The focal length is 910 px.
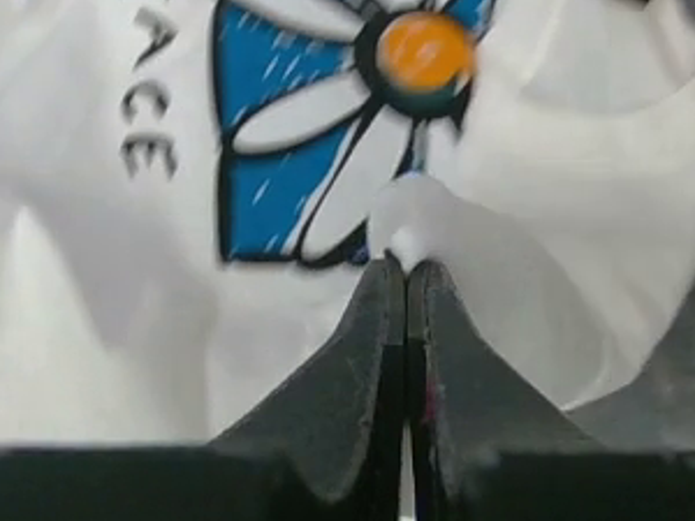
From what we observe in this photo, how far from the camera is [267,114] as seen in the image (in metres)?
0.421

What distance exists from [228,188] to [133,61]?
0.279ft

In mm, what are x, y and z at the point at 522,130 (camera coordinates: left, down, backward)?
(-77, -57, -391)

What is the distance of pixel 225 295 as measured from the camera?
1.337 ft

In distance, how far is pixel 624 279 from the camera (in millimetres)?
360

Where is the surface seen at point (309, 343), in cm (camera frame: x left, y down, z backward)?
(1.6, 3.5, -39.6)

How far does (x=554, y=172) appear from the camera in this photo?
385 millimetres

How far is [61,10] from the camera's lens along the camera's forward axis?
460mm

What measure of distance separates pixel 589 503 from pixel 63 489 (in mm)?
19

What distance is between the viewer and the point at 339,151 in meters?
0.410

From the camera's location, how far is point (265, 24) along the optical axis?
432mm

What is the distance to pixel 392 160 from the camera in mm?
404

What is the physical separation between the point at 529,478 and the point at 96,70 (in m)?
0.444

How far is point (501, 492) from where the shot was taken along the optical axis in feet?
0.120

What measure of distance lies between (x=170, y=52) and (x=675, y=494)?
43.2 centimetres

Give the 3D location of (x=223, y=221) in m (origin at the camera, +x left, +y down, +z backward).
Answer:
(0.055, -0.019, -0.415)
